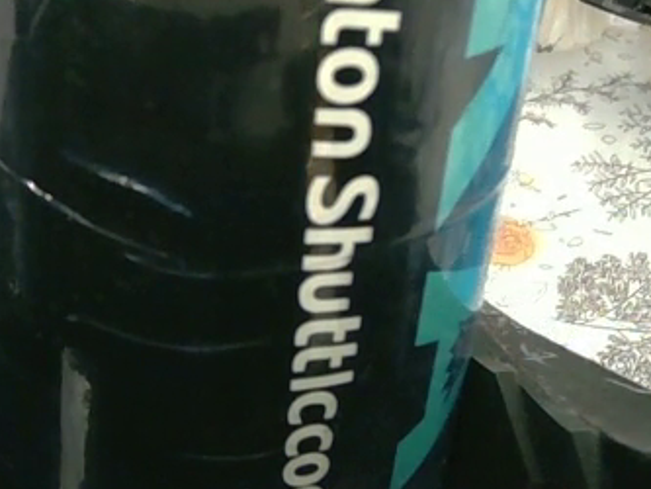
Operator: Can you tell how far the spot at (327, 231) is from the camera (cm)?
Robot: 6.8
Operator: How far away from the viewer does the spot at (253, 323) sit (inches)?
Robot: 2.8
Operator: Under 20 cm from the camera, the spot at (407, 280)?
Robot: yes
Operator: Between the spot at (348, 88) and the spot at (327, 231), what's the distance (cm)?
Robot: 1.2
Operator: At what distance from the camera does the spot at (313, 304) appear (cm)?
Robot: 7.1
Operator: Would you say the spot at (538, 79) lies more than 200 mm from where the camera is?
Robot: yes
